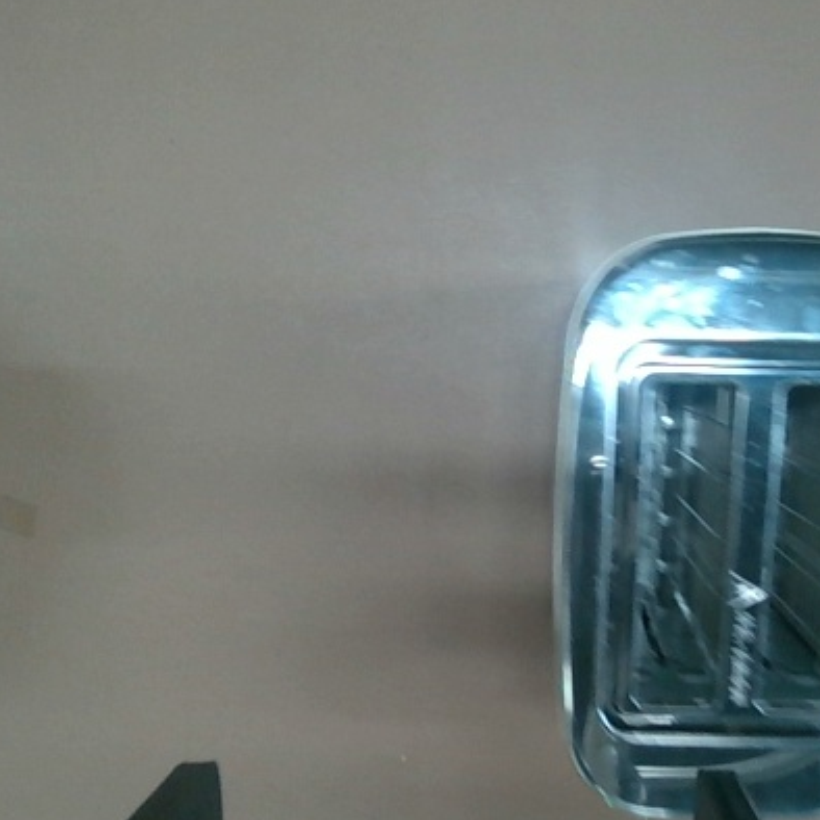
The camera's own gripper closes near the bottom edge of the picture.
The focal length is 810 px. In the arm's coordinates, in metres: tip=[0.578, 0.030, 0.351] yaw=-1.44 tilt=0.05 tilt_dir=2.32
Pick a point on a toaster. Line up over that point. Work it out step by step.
Toaster: pixel (758, 556)
Spot straight below the gripper: (521, 506)
Gap right in the picture ~ 0.103 m
Gap up in the picture ~ 0.009 m (as if seen from straight overhead; perspective puts the point's pixel below the landing spot)
Picture right, in the arm's axes = (cos(yaw), sin(yaw)) = (cos(-1.44), sin(-1.44)) = (0.130, -0.991)
Picture up, in the arm's axes = (-sin(yaw), cos(yaw)) = (0.991, 0.130)
Move = gap right * picture right + gap up * picture up = 0.103 * (0.130, -0.991) + 0.009 * (0.991, 0.130) = (0.022, -0.101) m
Goal = tip + move = (0.578, 0.030) + (0.022, -0.101) = (0.600, -0.071) m
Distance to move = sqrt(0.022**2 + (-0.101)**2) = 0.103 m
Lined up before the move (within 0.02 m)? 0.103 >= 0.02, so no
